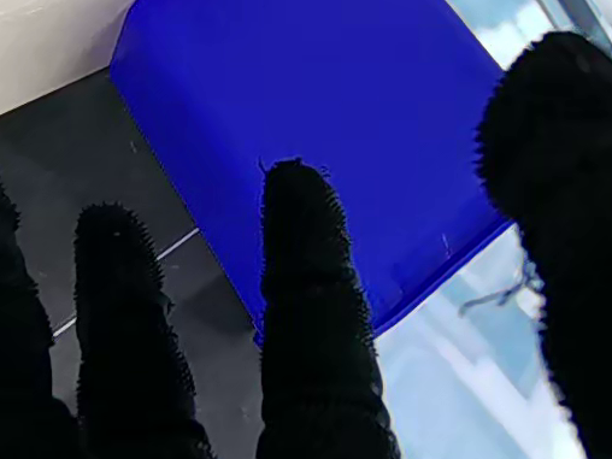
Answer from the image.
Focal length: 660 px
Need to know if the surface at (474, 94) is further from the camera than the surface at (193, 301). no
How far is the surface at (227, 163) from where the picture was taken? roughly 41 centimeters
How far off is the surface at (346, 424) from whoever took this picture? roughly 12 centimeters
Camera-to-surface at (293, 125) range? roughly 40 centimeters
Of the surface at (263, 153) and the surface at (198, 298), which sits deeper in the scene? the surface at (198, 298)
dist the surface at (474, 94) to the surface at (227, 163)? roughly 17 centimeters
